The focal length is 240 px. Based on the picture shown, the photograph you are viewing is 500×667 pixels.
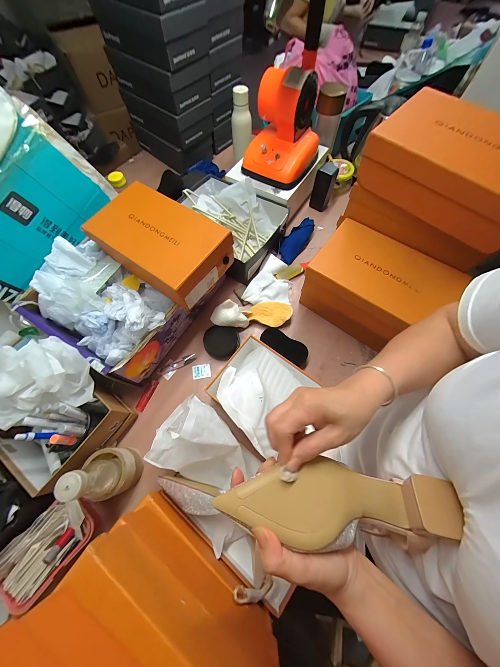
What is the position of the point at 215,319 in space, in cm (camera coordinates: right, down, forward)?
(-9.0, -3.6, 60.9)

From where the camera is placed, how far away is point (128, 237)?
1.624ft

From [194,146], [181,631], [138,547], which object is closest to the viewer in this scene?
[181,631]

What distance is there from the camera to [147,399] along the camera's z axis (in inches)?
22.93

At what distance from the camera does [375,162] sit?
1.436 feet

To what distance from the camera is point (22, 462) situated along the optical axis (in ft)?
1.524

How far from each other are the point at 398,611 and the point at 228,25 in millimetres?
1223

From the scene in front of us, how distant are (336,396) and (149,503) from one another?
0.405 meters

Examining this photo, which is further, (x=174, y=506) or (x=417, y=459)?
(x=174, y=506)

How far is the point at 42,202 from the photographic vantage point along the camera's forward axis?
0.509 meters

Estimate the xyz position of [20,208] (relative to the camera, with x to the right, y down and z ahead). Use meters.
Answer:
(-0.474, -0.257, 0.487)

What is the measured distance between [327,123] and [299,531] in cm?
110.6

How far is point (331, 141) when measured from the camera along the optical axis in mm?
938

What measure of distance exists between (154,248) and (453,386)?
1.705ft

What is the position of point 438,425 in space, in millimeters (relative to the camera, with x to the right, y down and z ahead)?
(197, 96, 246)

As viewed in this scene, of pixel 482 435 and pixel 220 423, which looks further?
pixel 220 423

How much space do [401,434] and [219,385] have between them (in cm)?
33.0

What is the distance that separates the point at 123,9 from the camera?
58.3 centimetres

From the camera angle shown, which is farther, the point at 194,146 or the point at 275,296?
the point at 194,146

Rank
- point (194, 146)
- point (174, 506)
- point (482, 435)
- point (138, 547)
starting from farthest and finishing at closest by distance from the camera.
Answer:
point (194, 146) > point (174, 506) > point (138, 547) > point (482, 435)

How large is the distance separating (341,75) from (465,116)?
26.68 inches

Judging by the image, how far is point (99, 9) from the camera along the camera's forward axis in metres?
0.626

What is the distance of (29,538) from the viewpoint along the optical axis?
1.394 feet
